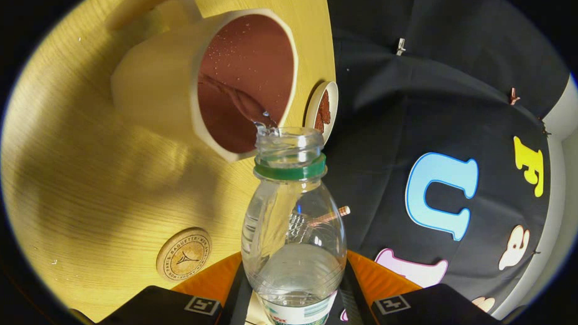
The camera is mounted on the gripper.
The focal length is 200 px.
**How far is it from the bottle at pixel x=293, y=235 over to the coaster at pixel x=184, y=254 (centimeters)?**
I'd say 20.1 centimeters.

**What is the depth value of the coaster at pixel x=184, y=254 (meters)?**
It's about 0.207 meters away.

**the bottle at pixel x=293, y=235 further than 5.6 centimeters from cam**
yes

